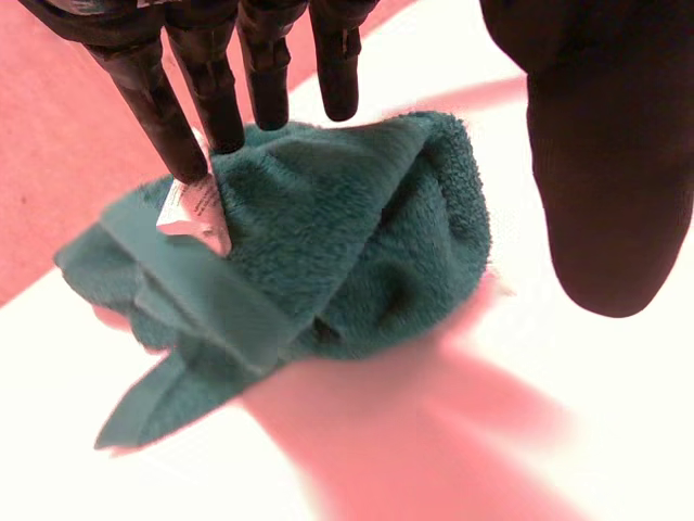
Depth estimate for pixel [119, 112], please. Answer in a sentence. Its depth is about 66.9 centimetres.
What depth does the camera see pixel [21, 199] at? Answer in a sentence. It's roughly 62.2 centimetres from the lens.
Need the closer of pixel [432, 17] and pixel [36, 62] to the camera. Answer in a sentence. Pixel [36, 62] is closer to the camera.
Estimate depth: pixel [297, 64]. Tell me briefly. 82.0 centimetres from the camera.
What's the camera depth reading for pixel [312, 97]? Tell me briefly. About 73.3 centimetres.
Could you work out the distance between pixel [29, 280] and pixel [36, 62]? Tell me briefly. Estimated: 31.8 centimetres.
I want to know how far pixel [29, 280] is from the camera. Tell me briefly. 64.8 centimetres from the camera.
What's the as-the-crow-flies distance from pixel [432, 17] to pixel [312, 97]? Tell me briefly. About 29.6 centimetres.
